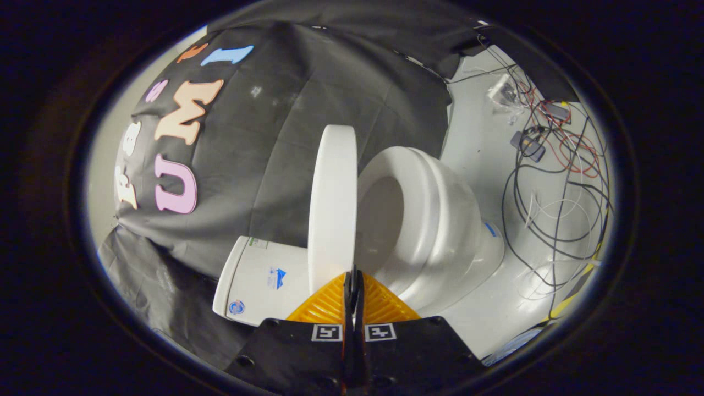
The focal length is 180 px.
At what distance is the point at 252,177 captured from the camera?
2.007ft

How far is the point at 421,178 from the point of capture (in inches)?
7.97

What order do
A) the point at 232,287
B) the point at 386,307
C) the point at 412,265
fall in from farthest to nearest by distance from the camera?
the point at 232,287
the point at 412,265
the point at 386,307

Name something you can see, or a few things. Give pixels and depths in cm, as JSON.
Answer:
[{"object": "pale floor", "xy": [484, 138], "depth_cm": 50.6}, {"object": "black cloth wall", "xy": [286, 126], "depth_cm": 59.1}]

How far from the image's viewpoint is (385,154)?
30.1 centimetres

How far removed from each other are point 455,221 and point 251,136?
2.356 feet

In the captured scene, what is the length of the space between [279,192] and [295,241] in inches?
9.82

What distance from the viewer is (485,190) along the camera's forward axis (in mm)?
473

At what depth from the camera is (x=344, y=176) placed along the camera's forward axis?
5.83 inches

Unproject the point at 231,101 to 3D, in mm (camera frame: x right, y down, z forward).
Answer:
(-502, -481, 471)

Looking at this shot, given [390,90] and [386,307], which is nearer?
[386,307]

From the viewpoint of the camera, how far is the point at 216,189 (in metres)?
0.577

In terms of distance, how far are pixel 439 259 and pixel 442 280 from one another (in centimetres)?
3.8

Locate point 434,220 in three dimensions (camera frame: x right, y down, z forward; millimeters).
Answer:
(83, 18, 179)

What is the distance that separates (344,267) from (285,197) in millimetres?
602

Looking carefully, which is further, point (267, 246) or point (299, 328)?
point (267, 246)

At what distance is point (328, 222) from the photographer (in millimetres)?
138

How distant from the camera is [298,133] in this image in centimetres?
61.2
